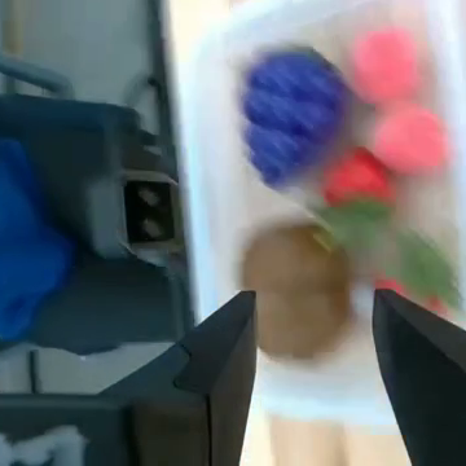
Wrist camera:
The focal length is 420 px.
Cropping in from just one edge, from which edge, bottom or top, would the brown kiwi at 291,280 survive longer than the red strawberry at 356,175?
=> top
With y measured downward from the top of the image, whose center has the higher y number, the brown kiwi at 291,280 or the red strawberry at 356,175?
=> the brown kiwi
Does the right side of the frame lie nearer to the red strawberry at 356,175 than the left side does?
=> yes
